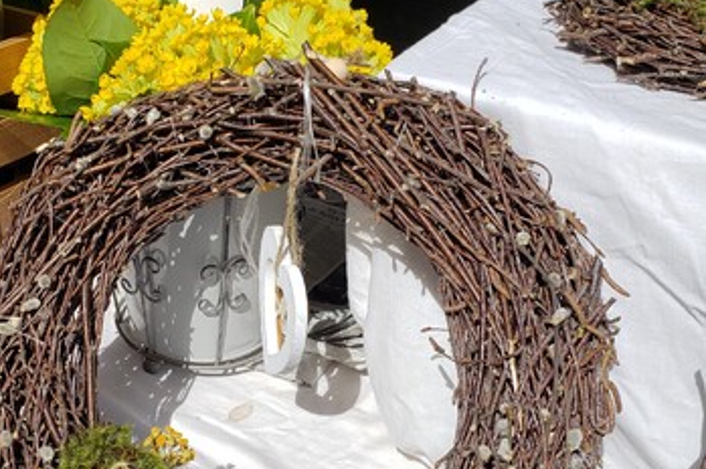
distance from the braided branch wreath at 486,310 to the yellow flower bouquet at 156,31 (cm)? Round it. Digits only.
26
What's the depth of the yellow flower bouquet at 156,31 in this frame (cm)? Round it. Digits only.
95
